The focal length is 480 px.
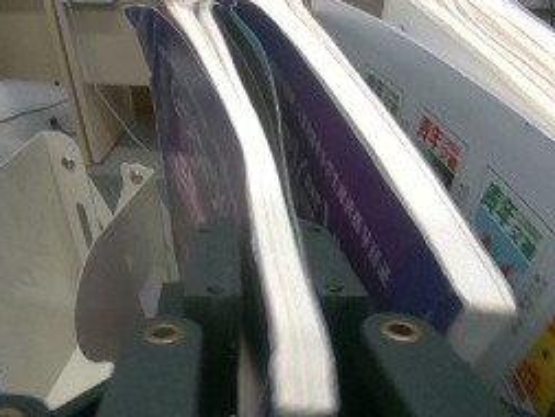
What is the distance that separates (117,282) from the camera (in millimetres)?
256

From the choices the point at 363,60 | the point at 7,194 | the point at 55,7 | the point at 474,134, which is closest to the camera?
the point at 474,134

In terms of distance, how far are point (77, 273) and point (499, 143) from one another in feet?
1.021

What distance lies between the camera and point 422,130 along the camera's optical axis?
143mm

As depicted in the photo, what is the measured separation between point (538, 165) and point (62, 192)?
280 millimetres

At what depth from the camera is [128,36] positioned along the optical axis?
4.655 feet

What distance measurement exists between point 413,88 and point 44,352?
0.961 feet

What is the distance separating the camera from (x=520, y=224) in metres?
0.108

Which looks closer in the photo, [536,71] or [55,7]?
[536,71]

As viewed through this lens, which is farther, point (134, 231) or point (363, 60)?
point (134, 231)

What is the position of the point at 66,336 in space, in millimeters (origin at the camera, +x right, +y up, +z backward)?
(-158, -97, -338)

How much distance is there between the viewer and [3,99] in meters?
2.124

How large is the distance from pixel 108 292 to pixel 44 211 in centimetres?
8.7

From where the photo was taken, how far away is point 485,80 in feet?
0.414

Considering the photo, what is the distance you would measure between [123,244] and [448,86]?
0.188m

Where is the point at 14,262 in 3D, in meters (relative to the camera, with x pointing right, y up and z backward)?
(-0.158, -0.032, -0.267)

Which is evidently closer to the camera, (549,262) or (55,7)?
(549,262)

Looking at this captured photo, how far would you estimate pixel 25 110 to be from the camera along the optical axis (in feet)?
6.715

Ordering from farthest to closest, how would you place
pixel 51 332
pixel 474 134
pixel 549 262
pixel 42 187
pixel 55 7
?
pixel 55 7 → pixel 51 332 → pixel 42 187 → pixel 474 134 → pixel 549 262

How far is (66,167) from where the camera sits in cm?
29.2

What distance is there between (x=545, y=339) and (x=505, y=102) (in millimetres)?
50

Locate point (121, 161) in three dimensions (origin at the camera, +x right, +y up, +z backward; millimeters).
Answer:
(-590, 179, -1749)

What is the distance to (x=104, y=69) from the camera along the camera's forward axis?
1499 mm
